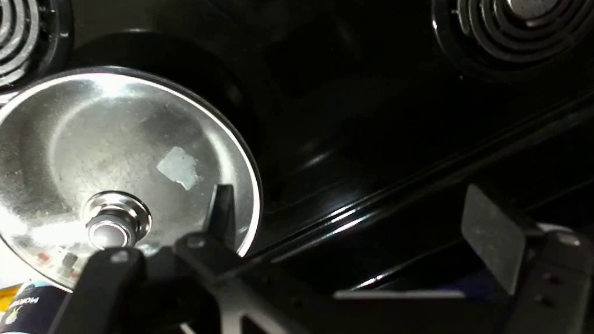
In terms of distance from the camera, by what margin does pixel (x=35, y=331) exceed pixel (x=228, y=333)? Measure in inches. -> approx. 14.5 inches
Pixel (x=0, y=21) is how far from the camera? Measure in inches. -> approx. 14.9 inches
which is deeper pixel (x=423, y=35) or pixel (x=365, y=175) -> pixel (x=365, y=175)
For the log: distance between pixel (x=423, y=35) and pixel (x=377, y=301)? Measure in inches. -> approx. 15.5 inches
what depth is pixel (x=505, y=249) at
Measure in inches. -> approx. 5.4 inches
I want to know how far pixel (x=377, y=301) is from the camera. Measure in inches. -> approx. 3.9 inches
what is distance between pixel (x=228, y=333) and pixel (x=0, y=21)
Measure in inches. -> approx. 16.6 inches
